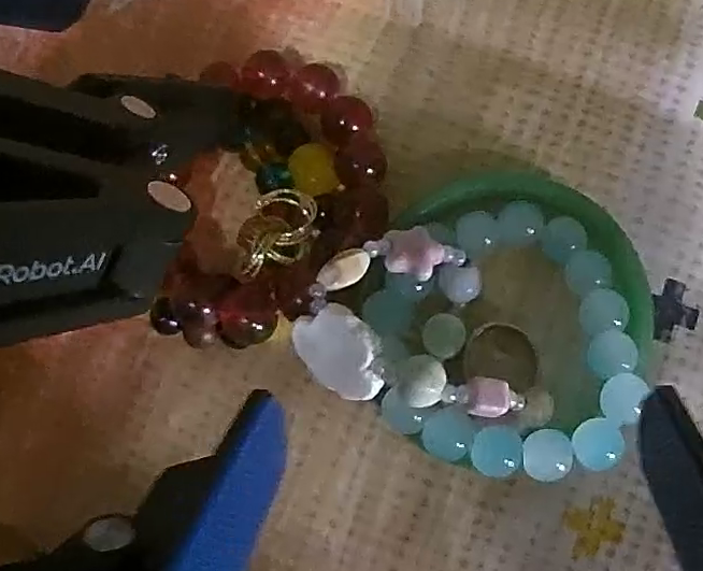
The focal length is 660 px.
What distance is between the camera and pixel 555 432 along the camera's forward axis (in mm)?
136

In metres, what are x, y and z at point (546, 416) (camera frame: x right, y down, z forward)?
(0.042, 0.029, 0.139)

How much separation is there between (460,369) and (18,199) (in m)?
0.11

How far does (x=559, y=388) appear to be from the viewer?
0.15 meters

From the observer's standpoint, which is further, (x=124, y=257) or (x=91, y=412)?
(x=91, y=412)

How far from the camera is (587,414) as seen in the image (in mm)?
138

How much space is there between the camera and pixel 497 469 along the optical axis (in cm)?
13.7

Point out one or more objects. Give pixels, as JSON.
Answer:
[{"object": "green bangle", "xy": [626, 251]}]

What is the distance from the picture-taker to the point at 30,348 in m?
0.17

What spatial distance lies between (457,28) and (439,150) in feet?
0.12

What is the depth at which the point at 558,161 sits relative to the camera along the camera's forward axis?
162mm

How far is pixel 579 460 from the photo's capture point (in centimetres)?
13.4

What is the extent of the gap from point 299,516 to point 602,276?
0.09m

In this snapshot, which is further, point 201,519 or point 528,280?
point 528,280

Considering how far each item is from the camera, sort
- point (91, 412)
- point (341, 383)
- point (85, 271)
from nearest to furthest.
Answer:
point (85, 271), point (341, 383), point (91, 412)

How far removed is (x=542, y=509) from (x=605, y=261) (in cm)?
6.1

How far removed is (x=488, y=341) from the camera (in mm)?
155

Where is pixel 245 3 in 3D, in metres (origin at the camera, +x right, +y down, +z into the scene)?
(-0.034, -0.083, 0.184)
